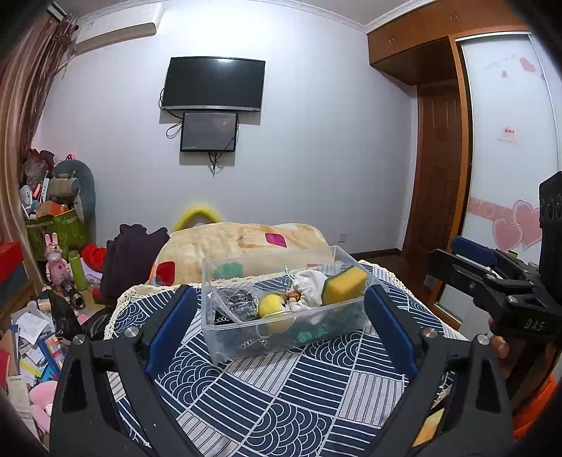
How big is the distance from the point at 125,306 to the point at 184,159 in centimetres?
130.3

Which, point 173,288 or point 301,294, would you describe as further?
point 173,288

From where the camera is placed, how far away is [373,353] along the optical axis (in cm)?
24.2

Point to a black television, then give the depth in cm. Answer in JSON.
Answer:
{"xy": [214, 84], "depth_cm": 122.0}

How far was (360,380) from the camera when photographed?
0.656 ft

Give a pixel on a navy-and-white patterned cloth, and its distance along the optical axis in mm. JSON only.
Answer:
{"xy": [281, 397], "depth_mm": 188}

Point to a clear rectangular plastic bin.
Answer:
(281,316)

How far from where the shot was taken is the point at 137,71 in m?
1.024

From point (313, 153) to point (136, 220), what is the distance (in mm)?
1492

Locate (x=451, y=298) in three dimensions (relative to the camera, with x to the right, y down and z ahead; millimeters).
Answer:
(1142, 477, 1057)

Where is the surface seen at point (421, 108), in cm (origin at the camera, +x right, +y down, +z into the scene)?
(154.8, -131.3, 174.3)

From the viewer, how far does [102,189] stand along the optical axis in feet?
3.955

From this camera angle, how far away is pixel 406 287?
64.41 inches

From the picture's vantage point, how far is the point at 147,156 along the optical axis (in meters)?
1.277

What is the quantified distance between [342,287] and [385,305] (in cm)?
16.8

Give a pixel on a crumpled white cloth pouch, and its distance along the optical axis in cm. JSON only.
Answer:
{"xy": [309, 288], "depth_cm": 27.8}

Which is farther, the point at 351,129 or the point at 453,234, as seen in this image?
the point at 351,129

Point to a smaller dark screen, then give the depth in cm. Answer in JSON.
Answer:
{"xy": [209, 132], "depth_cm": 131.5}

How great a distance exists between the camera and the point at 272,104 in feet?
4.749

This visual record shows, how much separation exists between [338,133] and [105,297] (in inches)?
74.59

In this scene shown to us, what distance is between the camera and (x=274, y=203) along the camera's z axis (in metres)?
1.693

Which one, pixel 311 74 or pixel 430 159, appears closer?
pixel 311 74
